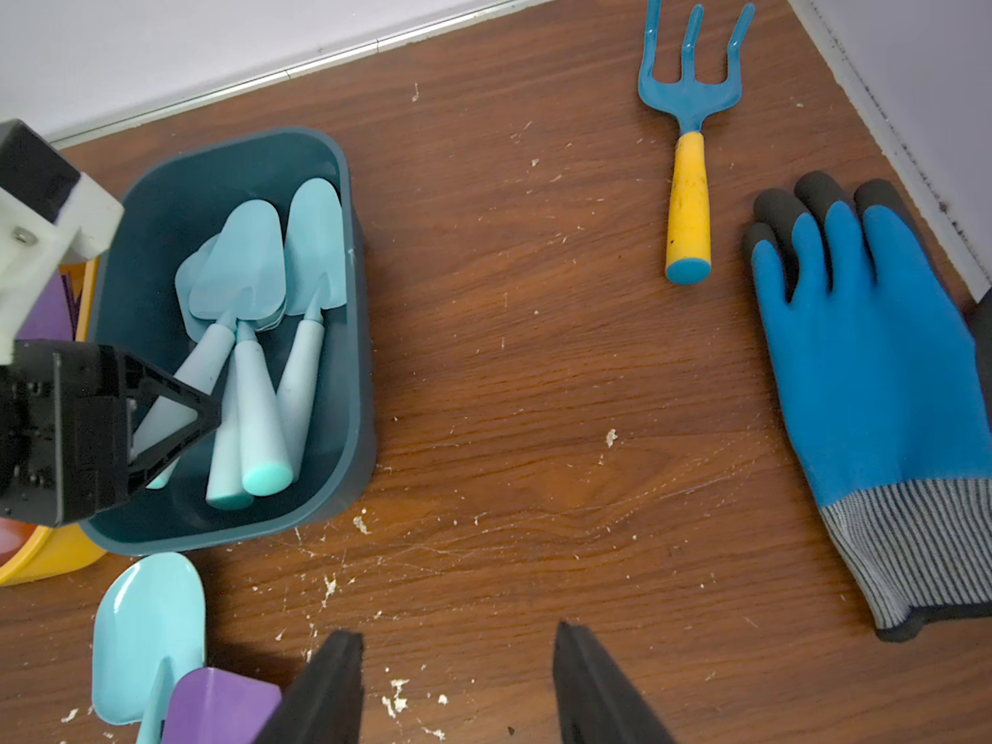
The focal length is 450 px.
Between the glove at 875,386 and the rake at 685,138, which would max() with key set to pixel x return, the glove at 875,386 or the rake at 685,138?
the glove
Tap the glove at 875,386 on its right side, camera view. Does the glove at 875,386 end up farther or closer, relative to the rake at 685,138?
closer
